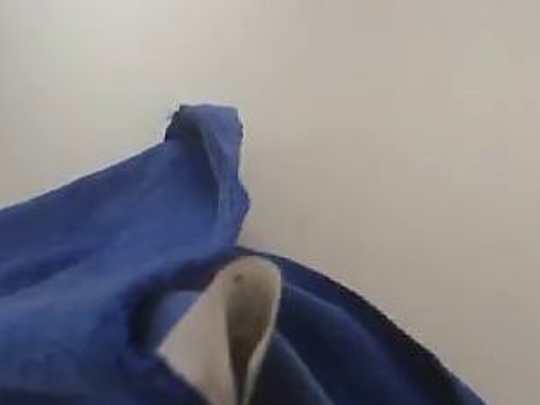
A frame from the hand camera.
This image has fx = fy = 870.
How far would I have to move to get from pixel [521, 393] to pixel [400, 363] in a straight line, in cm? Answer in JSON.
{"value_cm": 5.2}
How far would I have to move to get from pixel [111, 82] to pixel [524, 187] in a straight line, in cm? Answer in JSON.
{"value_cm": 20.3}
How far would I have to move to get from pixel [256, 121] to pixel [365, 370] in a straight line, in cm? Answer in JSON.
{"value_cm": 14.5}
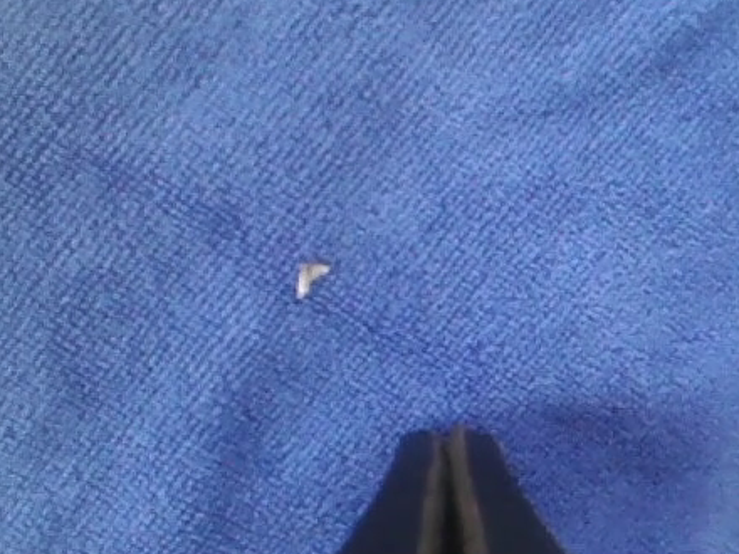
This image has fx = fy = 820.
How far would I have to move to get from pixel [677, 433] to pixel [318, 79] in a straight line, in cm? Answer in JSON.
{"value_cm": 7.5}
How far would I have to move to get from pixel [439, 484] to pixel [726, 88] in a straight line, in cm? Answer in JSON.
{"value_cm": 7.3}
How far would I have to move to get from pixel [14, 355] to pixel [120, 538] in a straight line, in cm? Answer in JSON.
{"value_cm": 2.8}
